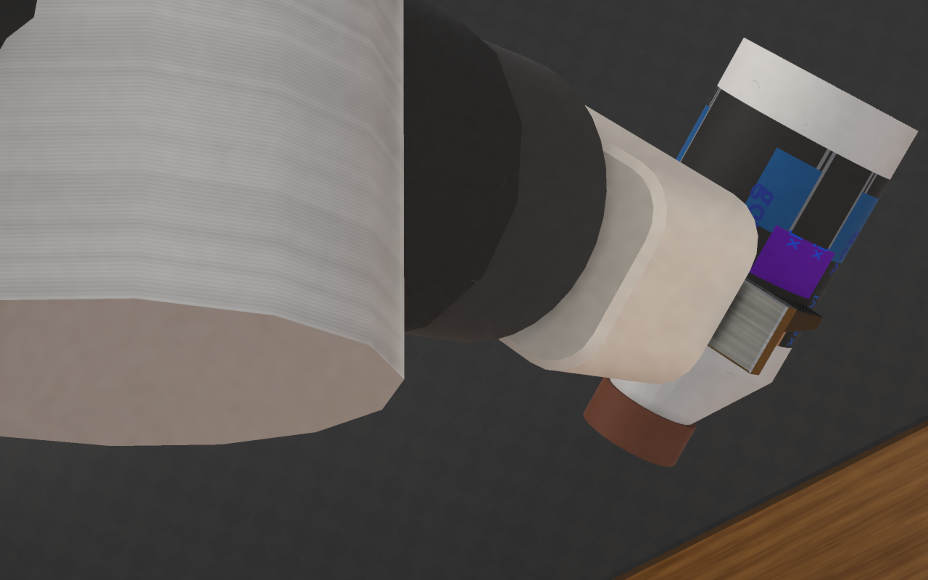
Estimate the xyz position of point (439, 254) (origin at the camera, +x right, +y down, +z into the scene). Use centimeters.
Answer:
(-0.5, -0.7, 33.3)

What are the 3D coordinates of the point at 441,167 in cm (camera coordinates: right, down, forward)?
(-0.4, -2.2, 32.2)

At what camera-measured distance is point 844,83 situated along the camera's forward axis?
830 millimetres

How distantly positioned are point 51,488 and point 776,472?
0.312 m

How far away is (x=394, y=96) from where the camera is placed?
29.9 centimetres

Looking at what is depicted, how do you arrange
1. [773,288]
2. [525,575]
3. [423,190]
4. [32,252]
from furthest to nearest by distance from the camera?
[525,575]
[773,288]
[423,190]
[32,252]

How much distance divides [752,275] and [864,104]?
0.053m

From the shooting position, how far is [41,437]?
1.069 feet

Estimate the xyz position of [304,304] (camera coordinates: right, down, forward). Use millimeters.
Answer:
(-23, 2, 262)

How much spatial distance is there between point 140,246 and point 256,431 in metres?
0.080

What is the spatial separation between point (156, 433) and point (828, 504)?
143.5 centimetres

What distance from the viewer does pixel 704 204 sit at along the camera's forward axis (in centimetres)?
39.3

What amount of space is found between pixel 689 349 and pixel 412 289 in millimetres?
99

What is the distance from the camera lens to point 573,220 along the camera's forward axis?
0.369 meters

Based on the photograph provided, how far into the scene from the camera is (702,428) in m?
0.779

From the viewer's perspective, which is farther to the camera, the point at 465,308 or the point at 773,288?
the point at 773,288

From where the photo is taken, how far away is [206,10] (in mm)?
266

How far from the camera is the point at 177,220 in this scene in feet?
0.833

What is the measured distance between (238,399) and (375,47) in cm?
6.3

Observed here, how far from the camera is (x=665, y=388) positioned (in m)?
0.494

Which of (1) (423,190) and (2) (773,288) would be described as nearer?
(1) (423,190)

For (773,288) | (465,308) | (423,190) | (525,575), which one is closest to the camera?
(423,190)
